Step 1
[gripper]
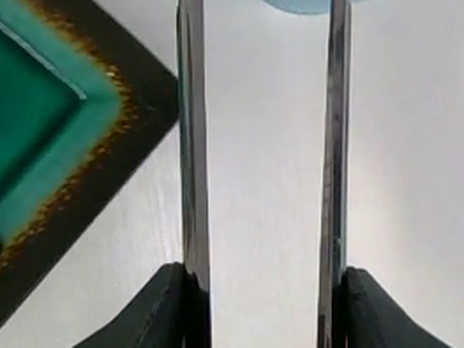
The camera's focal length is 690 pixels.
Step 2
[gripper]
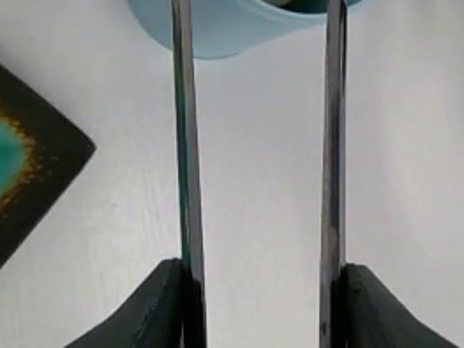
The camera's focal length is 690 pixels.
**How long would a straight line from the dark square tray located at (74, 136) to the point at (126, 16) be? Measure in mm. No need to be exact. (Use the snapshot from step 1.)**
Somewhere around 75 millimetres.

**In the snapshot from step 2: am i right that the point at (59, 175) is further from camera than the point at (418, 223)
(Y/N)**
N

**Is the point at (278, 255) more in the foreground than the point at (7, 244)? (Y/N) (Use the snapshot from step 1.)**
N

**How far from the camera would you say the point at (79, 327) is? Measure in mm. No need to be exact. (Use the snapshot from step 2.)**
It's 436 millimetres away.

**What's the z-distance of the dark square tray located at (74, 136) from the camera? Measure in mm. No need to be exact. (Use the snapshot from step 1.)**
383 millimetres.

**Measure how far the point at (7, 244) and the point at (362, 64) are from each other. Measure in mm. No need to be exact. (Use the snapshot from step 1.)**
About 241 millimetres apart.

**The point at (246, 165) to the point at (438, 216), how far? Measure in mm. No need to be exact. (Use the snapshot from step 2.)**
Around 161 millimetres.

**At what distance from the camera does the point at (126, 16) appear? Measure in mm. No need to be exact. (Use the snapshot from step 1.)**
It's roughly 397 millimetres from the lens.

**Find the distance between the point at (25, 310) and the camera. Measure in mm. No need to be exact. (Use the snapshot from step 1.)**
Depth: 398 millimetres.

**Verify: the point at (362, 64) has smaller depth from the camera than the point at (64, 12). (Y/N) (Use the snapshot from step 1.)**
N

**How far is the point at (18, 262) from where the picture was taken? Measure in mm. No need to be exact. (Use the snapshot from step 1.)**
Roughly 375 millimetres from the viewpoint.

